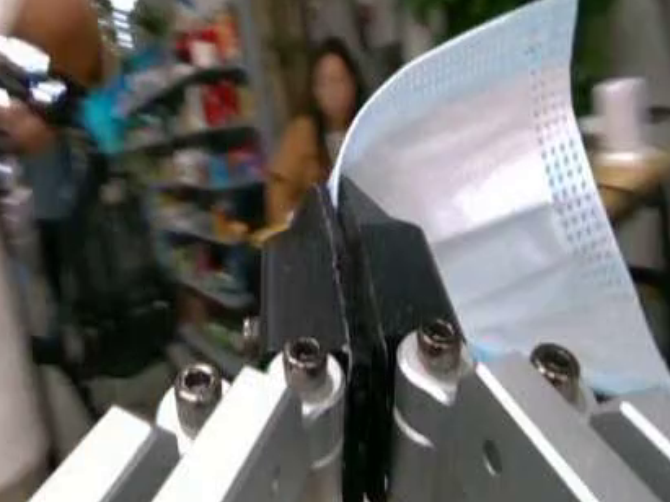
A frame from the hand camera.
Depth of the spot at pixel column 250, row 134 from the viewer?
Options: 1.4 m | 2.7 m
2.7 m
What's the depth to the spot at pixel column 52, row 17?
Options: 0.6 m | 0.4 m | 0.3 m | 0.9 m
0.6 m
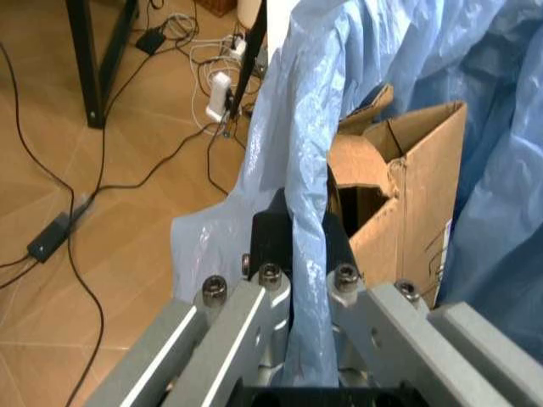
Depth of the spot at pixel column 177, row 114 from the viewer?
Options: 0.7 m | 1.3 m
1.3 m
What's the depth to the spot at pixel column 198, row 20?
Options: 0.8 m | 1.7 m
1.7 m
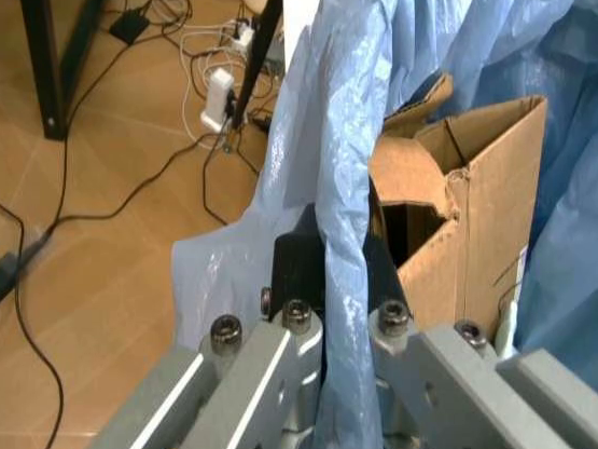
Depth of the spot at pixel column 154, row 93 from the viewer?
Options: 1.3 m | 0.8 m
1.3 m
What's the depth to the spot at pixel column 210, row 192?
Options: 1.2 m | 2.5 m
1.2 m
